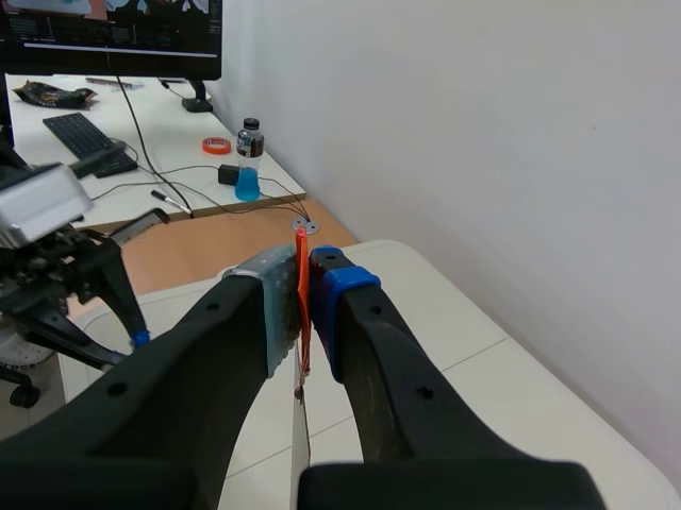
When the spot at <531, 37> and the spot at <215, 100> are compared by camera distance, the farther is the spot at <215, 100>.
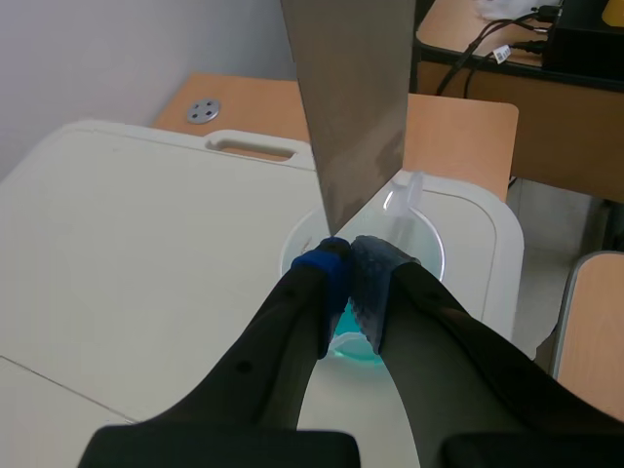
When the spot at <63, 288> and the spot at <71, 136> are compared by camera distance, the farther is the spot at <71, 136>.
